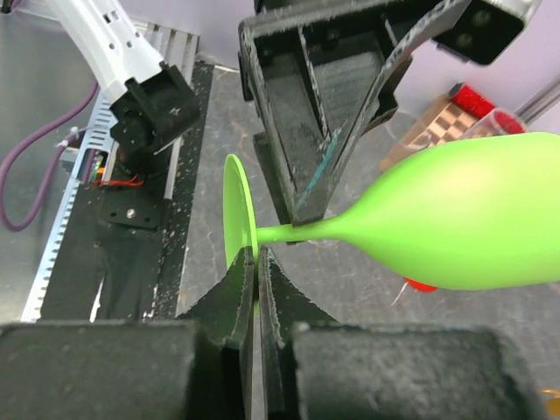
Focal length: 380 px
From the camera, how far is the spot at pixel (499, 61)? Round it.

76 centimetres.

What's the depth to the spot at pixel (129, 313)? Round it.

40 centimetres.

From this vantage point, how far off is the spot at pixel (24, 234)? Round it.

41 centimetres.

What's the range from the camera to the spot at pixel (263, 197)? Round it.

55 centimetres.

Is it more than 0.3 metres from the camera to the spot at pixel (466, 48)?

No.

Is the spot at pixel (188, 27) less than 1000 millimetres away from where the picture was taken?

Yes.

